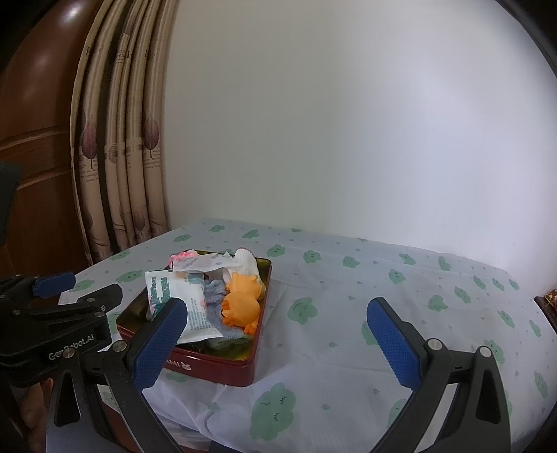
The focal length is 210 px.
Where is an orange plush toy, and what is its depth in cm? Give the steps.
Location: (240, 305)
Opposite edges: (223, 299), (259, 306)
Apparent size = √((259 - 223)² + (306 - 299)²) = 37 px
Real size ≈ 4.7 cm
Distance from the camera = focal length · real size / apparent size = 210 · 4.7 / 37 = 26.7 cm
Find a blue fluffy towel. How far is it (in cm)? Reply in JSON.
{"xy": [215, 290], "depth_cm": 29.2}
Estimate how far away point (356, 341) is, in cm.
27.5
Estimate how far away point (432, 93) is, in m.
0.41
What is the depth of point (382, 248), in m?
0.60
